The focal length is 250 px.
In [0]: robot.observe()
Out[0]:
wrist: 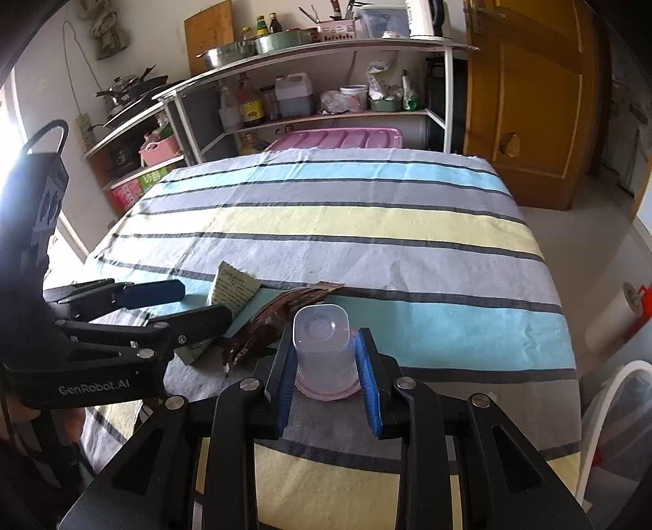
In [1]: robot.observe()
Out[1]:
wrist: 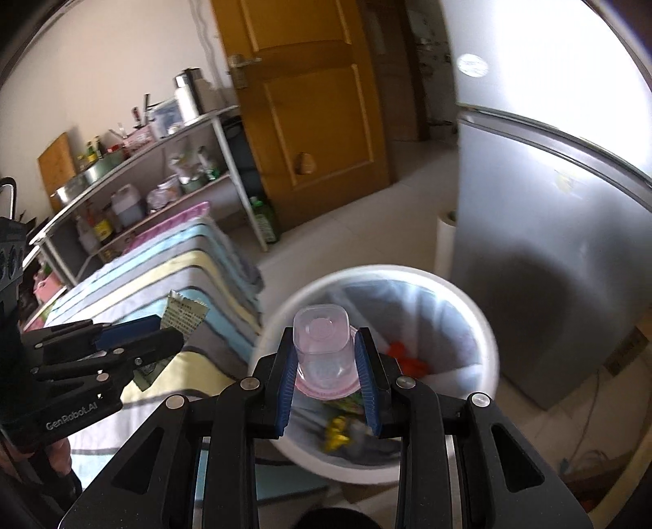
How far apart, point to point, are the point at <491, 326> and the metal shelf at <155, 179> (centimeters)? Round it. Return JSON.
{"value_cm": 165}
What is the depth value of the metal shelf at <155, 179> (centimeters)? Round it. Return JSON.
{"value_cm": 112}
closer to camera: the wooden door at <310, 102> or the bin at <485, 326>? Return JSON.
{"value": "bin"}
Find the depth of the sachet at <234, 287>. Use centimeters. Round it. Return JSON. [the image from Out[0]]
{"value_cm": 17}
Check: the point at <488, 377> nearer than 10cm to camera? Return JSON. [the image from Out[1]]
{"value": false}
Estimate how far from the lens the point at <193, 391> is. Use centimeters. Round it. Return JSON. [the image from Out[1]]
{"value_cm": 19}
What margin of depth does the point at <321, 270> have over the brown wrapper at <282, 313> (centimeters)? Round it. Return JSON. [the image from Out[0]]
{"value_cm": 4}
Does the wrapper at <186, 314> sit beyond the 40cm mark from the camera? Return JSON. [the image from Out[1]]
{"value": false}
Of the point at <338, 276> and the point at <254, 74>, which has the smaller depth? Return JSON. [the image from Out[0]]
{"value": "point at <338, 276>"}
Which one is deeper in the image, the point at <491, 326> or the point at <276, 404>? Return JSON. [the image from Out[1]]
{"value": "point at <491, 326>"}
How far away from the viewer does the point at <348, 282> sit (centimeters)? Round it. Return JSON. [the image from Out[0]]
{"value_cm": 17}
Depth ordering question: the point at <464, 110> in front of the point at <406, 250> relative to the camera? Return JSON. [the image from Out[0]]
{"value": false}
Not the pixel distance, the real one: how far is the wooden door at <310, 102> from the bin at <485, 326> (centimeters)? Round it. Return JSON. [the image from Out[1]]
{"value_cm": 124}
